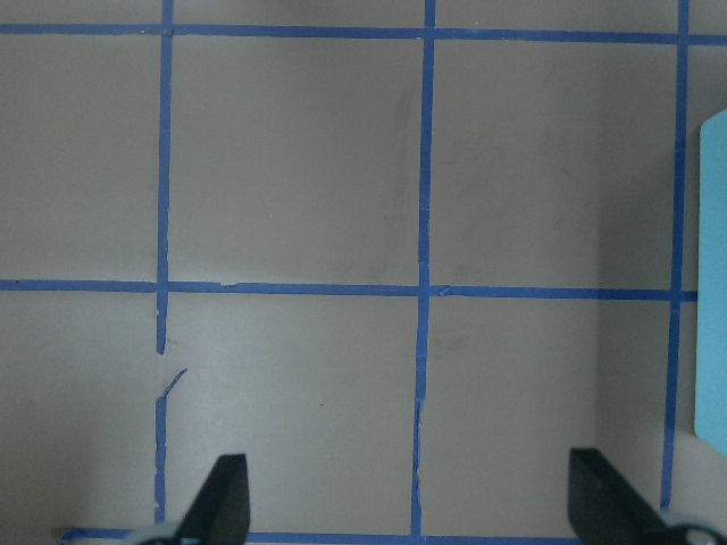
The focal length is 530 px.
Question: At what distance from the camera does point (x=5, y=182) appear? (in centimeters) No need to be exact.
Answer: 49 centimeters

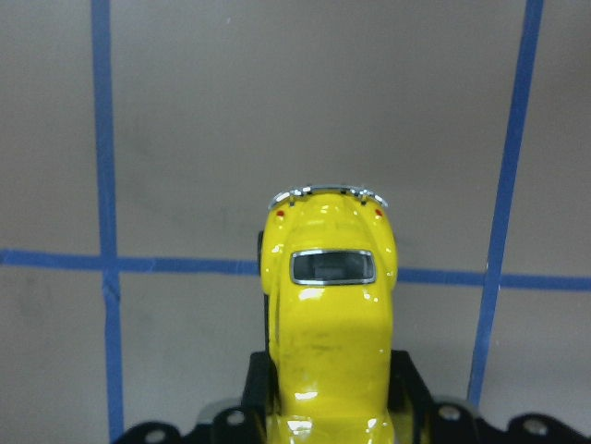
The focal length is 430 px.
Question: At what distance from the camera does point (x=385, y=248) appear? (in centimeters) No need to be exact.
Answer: 15 centimeters

